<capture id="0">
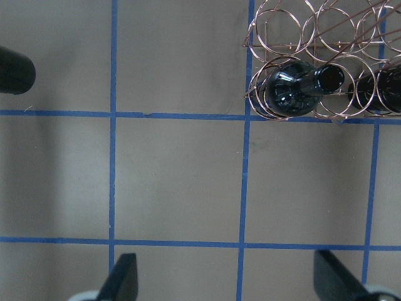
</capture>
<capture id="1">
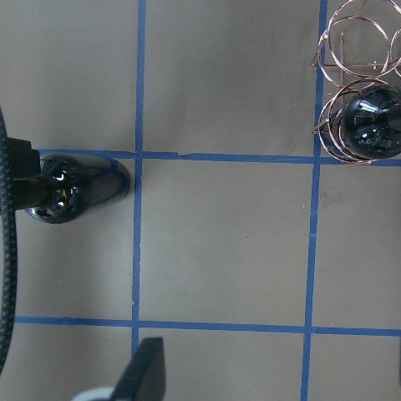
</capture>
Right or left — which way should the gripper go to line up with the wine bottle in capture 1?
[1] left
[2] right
[2]
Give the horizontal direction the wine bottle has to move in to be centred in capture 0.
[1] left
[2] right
[1]
